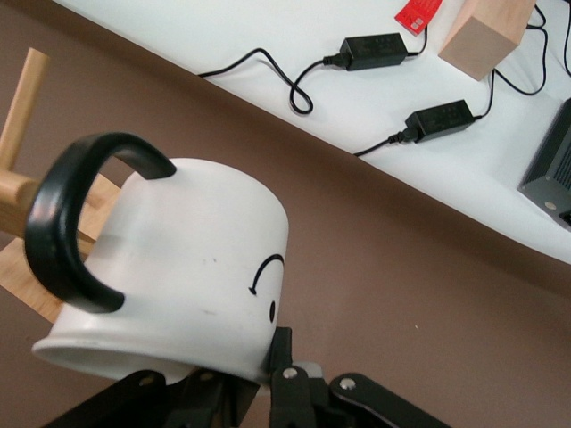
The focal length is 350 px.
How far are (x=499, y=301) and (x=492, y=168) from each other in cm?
23.2

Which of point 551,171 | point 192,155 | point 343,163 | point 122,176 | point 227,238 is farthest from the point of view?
point 551,171

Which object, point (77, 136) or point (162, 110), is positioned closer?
point (77, 136)

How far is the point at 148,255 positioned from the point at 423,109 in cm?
59.2

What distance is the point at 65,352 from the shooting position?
144 millimetres

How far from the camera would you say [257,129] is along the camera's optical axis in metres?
0.51

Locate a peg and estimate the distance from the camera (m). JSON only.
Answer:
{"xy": [22, 108], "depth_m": 0.189}

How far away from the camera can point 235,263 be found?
13.4cm

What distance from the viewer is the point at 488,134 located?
24.27 inches

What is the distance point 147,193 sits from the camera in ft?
0.44

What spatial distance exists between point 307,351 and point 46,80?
49.7 cm

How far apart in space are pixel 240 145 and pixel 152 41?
0.720 ft

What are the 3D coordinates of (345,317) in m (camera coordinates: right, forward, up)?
(0.076, 0.455, -0.132)

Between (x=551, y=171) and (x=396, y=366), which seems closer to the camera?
(x=396, y=366)

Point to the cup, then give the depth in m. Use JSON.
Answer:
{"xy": [187, 268], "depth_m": 0.122}

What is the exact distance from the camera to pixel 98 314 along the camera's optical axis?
10.5 centimetres

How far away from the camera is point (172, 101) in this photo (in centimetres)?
49.0

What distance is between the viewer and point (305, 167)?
50.5cm

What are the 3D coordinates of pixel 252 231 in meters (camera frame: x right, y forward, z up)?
(-0.015, 0.145, -0.006)
